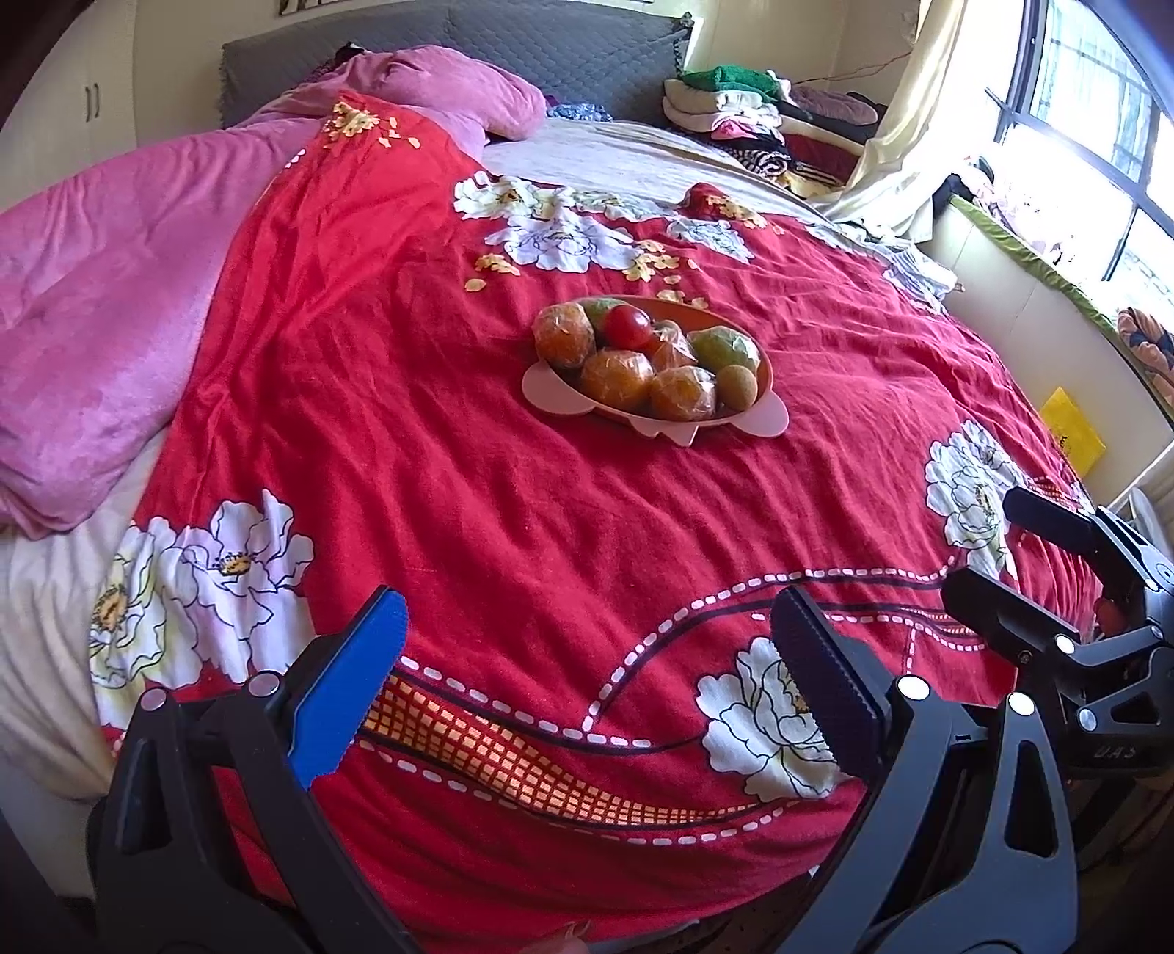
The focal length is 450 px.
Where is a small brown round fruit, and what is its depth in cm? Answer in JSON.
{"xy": [736, 386], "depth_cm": 25.0}
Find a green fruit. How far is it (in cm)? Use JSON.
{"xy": [726, 351], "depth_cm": 26.7}
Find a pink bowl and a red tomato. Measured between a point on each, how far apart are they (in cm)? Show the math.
Pink bowl: pixel (547, 382), depth ≈ 25.4 cm
Red tomato: pixel (628, 326), depth ≈ 25.8 cm
Offset across the image ≈ 5.9 cm
Depth offset = 25.8 - 25.4 = 0.4 cm
Straight-line distance = √(offset across the image² + depth offset²) = √(5.9² + 0.4²) = 5.9 cm
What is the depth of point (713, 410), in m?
0.249
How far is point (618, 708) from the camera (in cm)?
15.6
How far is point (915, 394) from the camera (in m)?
0.309
